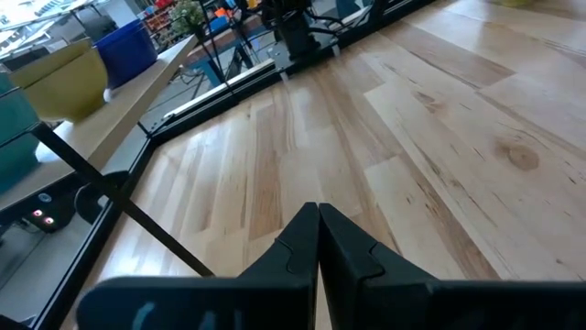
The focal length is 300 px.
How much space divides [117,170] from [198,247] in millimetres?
323

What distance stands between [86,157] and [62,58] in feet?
0.61

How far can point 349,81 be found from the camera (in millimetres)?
452

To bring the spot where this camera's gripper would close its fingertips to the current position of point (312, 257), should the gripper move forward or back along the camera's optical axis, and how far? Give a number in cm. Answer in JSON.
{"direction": "back", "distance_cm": 4.3}

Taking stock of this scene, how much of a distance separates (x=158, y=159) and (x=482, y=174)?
1.716 feet

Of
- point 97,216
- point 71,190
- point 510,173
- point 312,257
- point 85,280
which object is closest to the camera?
point 312,257

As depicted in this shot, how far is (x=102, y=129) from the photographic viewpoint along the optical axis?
9.85 inches

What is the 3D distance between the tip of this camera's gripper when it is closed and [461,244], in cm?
13.4

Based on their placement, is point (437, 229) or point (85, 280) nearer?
point (437, 229)

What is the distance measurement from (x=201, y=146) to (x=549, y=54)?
0.48m

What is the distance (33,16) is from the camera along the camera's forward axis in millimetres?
3658

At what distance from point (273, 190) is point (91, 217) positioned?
347mm

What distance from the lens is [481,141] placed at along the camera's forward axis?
0.25 meters

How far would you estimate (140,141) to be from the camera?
0.62m

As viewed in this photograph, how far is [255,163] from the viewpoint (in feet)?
1.29

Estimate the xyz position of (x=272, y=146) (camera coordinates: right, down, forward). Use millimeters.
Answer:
(-31, -30, 407)

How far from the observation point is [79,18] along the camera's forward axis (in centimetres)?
386.0

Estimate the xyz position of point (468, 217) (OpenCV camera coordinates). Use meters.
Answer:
(0.121, 0.035, 0.206)

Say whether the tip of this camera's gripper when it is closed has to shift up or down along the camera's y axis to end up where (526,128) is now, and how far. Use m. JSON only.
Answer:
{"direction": "up", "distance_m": 0.051}

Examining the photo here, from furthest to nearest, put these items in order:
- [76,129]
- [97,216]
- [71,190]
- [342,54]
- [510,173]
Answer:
[342,54] > [97,216] > [76,129] > [510,173] > [71,190]

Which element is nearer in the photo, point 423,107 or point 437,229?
point 437,229

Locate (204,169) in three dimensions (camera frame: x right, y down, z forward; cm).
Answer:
(-13.6, 0.2, 44.6)

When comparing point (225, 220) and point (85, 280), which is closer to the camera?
point (225, 220)

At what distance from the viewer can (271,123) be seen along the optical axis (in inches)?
18.20

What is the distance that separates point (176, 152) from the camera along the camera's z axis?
54.6cm

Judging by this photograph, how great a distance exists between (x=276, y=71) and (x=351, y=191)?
379 millimetres

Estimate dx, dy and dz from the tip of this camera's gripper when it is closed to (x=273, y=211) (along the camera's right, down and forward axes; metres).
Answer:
(-0.032, 0.025, 0.195)
